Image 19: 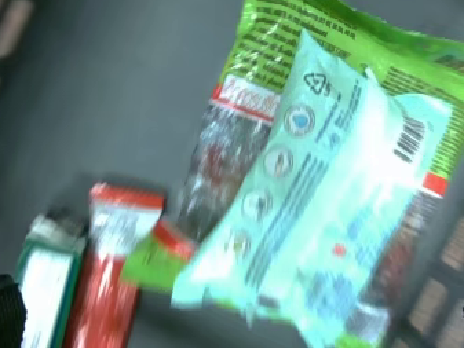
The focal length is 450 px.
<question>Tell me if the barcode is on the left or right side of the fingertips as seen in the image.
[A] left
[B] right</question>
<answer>[B] right</answer>
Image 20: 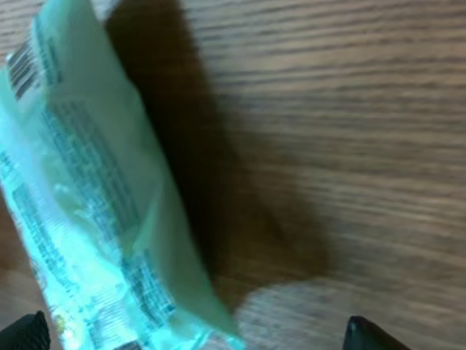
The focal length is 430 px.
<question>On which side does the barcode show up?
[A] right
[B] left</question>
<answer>[B] left</answer>
